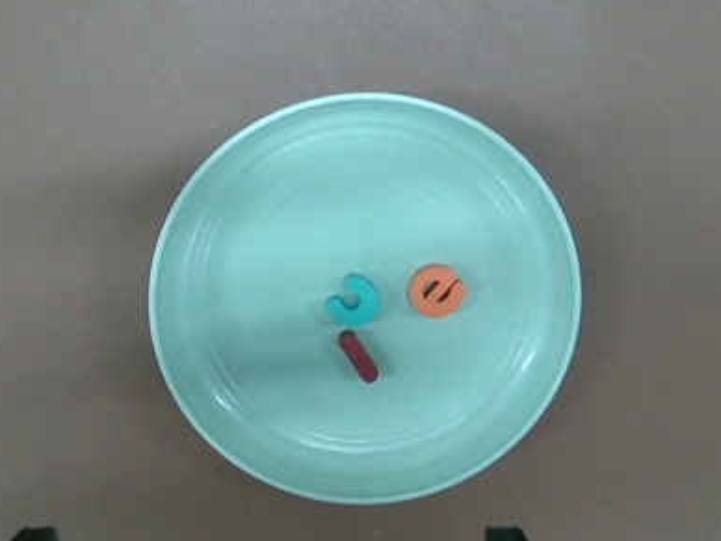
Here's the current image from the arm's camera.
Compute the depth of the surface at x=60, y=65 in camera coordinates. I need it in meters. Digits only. 0.318
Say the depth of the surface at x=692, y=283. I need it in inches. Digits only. 14.2
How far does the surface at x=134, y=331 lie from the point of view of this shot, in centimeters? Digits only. 35.2
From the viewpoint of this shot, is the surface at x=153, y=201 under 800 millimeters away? Yes.
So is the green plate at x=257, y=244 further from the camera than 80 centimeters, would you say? No.
